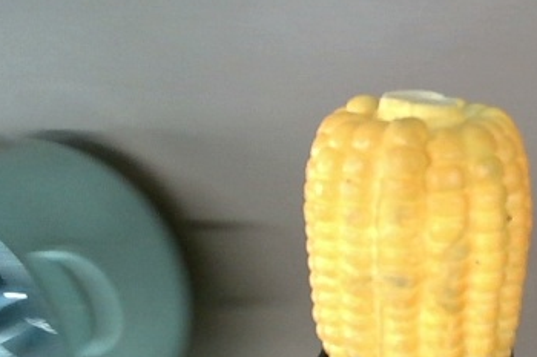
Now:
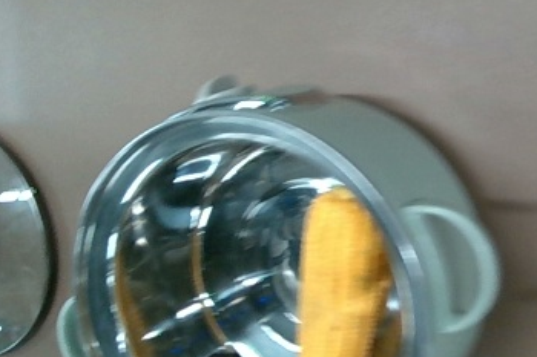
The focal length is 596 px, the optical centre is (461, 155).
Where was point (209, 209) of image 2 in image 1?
out of view
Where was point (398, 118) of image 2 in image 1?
[102, 152]
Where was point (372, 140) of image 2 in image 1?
[27, 188]
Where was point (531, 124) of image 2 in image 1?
[213, 153]
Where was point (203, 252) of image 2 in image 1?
out of view
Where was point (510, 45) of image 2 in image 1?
[185, 83]
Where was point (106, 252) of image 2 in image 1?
out of view
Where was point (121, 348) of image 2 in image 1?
out of view
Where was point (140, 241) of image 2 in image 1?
out of view
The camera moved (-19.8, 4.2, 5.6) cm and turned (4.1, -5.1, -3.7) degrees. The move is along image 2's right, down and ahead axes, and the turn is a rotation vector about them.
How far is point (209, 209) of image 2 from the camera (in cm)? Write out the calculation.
In image 1: out of view, so can't triangulate
Depth by eye ≈ 39.6 cm
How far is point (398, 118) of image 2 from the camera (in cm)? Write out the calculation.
In image 1: (102, 152)
Lens distortion: small
Corrected for the turn = (102, 152) rotated by (-4.1, 5.1, 3.7) degrees = (170, 173)
Disparity in x = 170 − 398 = -228 px
Pixels from centre = 170 − 461 = -291 px
Depth = (focal length × move right − pixels from centre × move ahead) ÷ disparity = (596 × (-19.8) − (-291) × 5.6) ÷ (-228) = (-11800.8 − (-1629.6)) ÷ (-228) = -10171.2 ÷ (-228) = 44.6 cm
